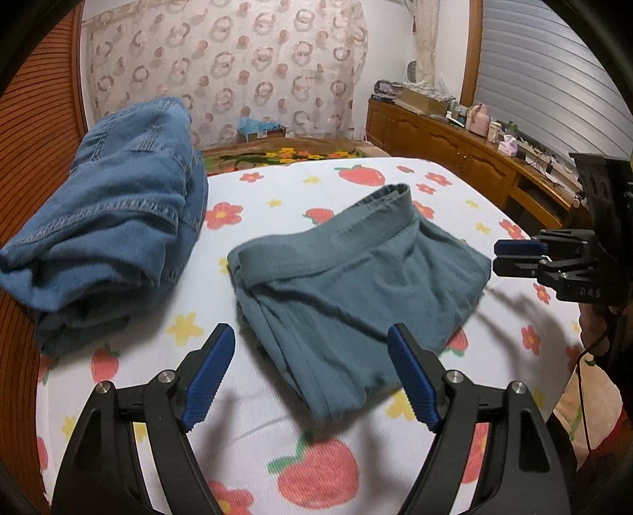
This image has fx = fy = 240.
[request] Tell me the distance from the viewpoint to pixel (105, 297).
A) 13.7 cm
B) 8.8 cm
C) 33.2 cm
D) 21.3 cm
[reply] A) 13.7 cm
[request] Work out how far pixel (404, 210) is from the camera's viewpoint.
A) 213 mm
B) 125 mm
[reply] A) 213 mm
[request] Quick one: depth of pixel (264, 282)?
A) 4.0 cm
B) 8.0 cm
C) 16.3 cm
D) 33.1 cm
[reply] C) 16.3 cm
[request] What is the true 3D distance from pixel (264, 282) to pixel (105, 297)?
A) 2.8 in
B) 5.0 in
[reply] B) 5.0 in
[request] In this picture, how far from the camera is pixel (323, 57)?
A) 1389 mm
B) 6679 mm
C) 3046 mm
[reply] A) 1389 mm
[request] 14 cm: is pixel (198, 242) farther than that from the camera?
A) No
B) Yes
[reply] B) Yes
